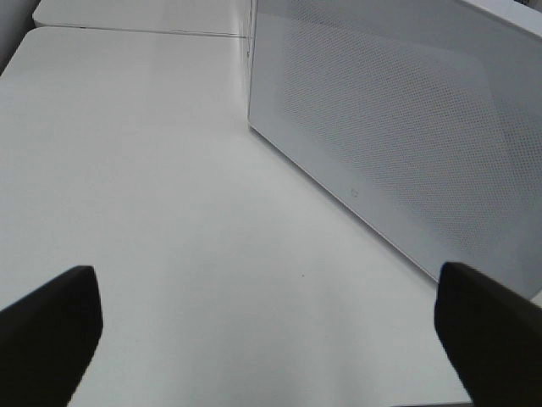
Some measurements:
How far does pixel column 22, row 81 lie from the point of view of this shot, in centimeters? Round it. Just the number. 58
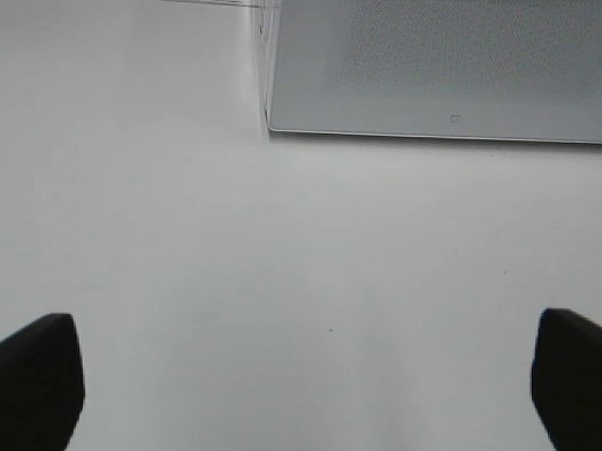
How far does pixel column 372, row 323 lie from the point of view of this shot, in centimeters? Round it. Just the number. 42
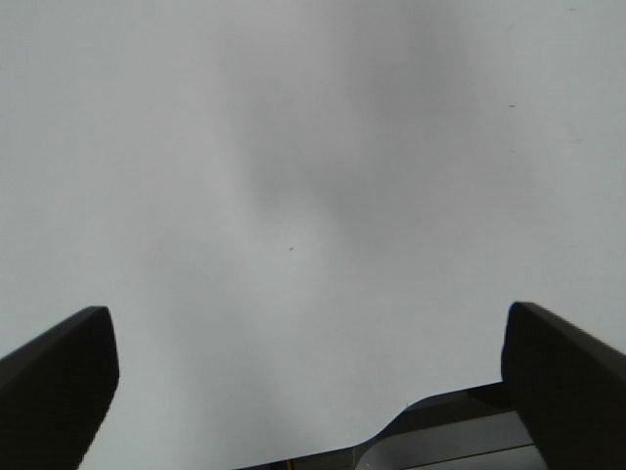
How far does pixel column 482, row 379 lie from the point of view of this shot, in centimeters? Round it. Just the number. 32
